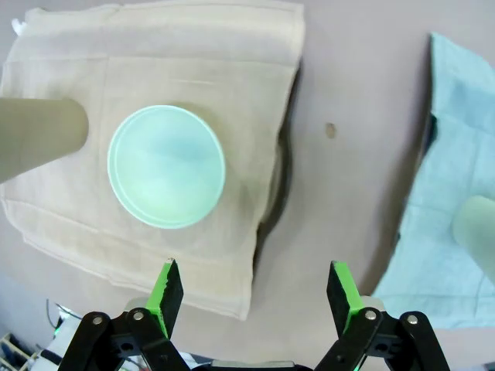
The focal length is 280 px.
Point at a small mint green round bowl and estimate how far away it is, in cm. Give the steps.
Location: (165, 168)
Opposite edges: (166, 105), (166, 228)
Apparent size = 228 - 105 = 123 px
Actual size ≈ 11.3 cm
Distance from the camera = focal length × actual size / apparent size = 280 × 11.3 / 123 = 25.7 cm
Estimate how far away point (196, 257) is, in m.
0.315
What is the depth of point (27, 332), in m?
1.402
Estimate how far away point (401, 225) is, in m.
0.263
